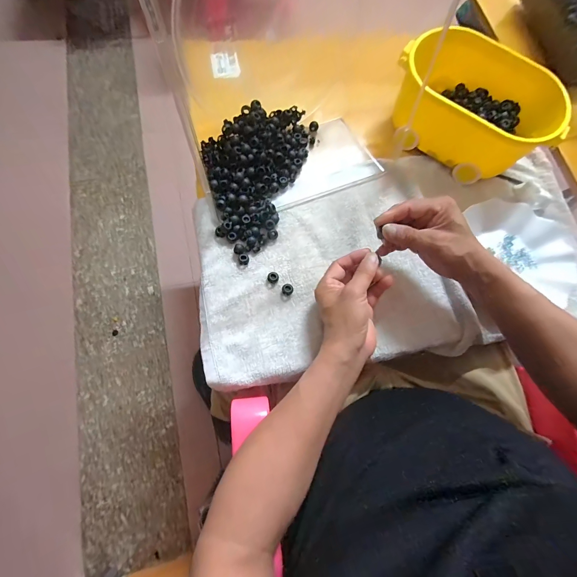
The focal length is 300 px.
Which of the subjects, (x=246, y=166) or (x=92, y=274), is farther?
(x=92, y=274)

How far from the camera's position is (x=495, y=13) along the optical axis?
2.179 ft

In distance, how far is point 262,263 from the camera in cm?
42.2

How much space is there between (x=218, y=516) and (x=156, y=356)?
649 mm

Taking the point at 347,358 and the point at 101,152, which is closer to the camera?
the point at 347,358

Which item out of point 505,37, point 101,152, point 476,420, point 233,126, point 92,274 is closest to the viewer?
point 476,420

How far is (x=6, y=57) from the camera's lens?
122.9 cm

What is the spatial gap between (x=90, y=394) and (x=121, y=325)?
0.196 metres

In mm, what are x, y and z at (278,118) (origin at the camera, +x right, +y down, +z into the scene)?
(-16, -266, 465)

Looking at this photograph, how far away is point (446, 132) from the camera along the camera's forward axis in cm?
43.5

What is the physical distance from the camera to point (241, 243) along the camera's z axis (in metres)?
0.424

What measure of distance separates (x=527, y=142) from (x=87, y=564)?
1177mm

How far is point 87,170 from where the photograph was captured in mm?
1027

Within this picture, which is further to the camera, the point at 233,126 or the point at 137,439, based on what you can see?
the point at 137,439

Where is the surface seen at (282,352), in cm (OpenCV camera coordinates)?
(-0.8, 8.3, 38.7)

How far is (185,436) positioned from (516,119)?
0.994 metres

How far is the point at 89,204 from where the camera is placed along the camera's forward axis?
97.9 centimetres

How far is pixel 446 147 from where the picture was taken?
0.457m

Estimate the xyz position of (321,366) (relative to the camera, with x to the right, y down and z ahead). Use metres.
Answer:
(0.035, 0.085, 0.322)

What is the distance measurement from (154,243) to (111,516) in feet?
2.410

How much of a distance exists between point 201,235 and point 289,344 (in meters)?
0.198

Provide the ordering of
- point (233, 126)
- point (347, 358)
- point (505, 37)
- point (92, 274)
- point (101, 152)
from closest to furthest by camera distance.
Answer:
1. point (347, 358)
2. point (233, 126)
3. point (505, 37)
4. point (92, 274)
5. point (101, 152)

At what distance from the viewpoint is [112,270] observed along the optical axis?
92.2 centimetres
